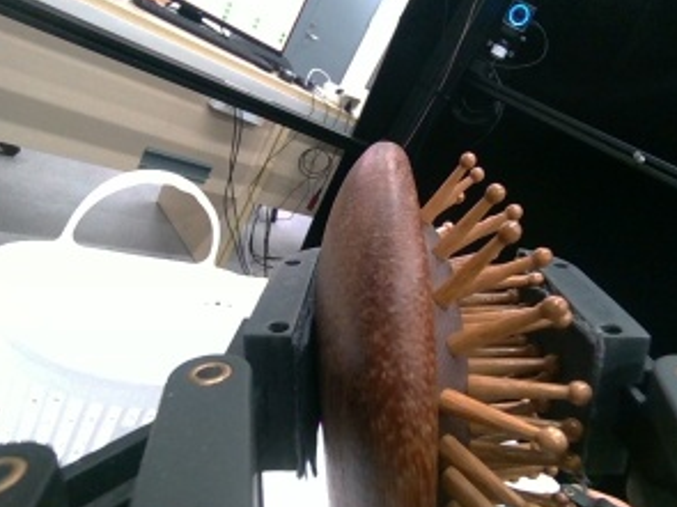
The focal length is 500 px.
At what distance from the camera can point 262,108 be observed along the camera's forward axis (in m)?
1.216

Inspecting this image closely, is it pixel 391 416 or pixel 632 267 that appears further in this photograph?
pixel 632 267

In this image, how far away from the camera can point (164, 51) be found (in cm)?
130.3

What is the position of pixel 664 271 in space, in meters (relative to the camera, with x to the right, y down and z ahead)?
(0.755, 0.042, 1.100)

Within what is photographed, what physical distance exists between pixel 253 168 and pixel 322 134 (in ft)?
1.263

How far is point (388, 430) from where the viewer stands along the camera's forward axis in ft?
0.226

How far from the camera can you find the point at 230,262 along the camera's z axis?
183.8 cm

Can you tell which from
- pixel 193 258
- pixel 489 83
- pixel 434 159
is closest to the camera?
pixel 489 83

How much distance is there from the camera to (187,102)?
1.440m

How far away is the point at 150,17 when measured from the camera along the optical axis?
1352 millimetres

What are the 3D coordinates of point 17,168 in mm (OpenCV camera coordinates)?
(-1137, -301, 1838)

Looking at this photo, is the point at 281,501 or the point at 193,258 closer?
the point at 281,501

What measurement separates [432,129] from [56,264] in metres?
1.363

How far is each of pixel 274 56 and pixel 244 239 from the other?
66.4 centimetres

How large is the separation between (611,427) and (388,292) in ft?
0.141

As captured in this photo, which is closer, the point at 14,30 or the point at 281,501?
the point at 281,501

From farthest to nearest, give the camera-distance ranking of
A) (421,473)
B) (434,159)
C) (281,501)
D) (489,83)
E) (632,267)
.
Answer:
1. (434,159)
2. (489,83)
3. (632,267)
4. (281,501)
5. (421,473)

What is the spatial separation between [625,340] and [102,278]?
29.8 centimetres

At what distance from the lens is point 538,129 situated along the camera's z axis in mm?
1364

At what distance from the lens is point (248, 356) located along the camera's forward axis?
0.081 meters

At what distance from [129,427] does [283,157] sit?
5.027 ft

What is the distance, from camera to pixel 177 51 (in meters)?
1.327

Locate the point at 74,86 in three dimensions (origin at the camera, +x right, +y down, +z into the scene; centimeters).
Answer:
(-65.2, -41.5, 127.9)
